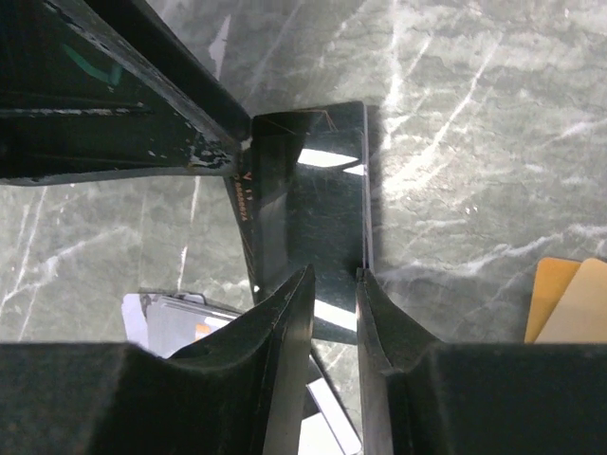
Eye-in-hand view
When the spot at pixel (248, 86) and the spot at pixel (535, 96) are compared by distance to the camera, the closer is the spot at pixel (535, 96).
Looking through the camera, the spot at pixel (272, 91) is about one hundred eighty-seven millimetres away.
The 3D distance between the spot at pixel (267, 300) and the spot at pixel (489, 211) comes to eighty-six millimetres.
